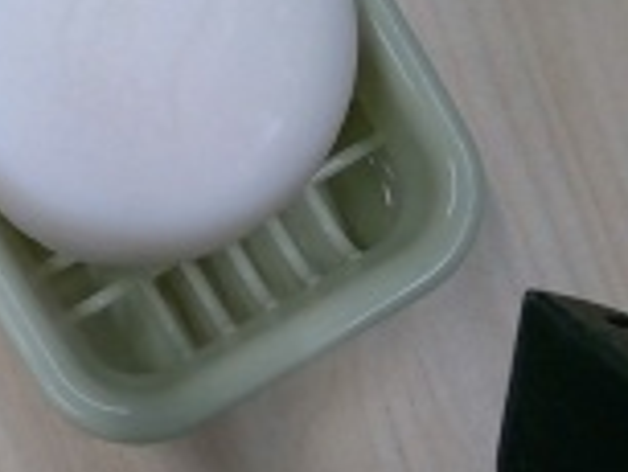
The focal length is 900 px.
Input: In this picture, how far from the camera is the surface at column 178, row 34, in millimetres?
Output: 128 millimetres
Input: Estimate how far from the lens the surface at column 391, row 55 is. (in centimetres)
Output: 16.0 centimetres
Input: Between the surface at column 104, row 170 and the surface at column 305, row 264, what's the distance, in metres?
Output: 0.053 metres
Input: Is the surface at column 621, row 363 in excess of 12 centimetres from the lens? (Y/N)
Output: N
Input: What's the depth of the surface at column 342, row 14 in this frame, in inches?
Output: 5.4 inches
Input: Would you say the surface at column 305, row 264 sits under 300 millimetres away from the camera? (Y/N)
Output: Y
